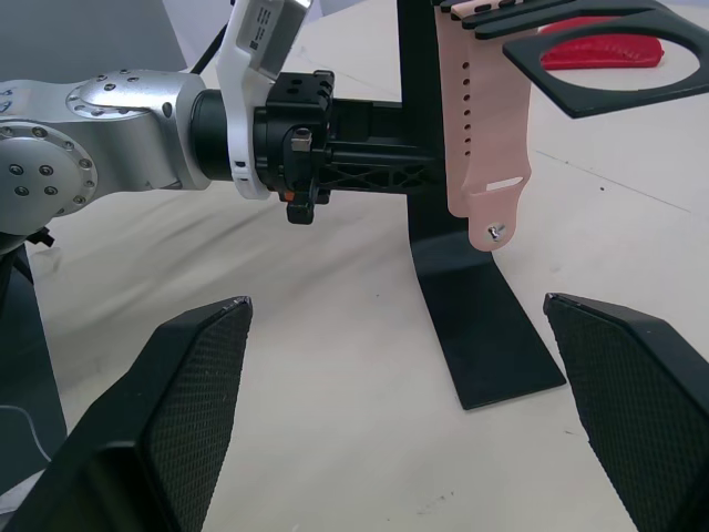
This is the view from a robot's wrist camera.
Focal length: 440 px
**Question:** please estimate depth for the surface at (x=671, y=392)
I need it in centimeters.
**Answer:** 6.2

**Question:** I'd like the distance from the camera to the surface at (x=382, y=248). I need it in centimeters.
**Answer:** 31.8

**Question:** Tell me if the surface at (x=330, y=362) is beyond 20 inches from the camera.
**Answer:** no

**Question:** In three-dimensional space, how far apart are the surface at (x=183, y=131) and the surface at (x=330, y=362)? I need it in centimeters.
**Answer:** 14.9

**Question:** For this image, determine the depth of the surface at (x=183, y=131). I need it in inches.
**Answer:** 8.7

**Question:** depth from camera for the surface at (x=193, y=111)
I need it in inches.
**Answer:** 8.9

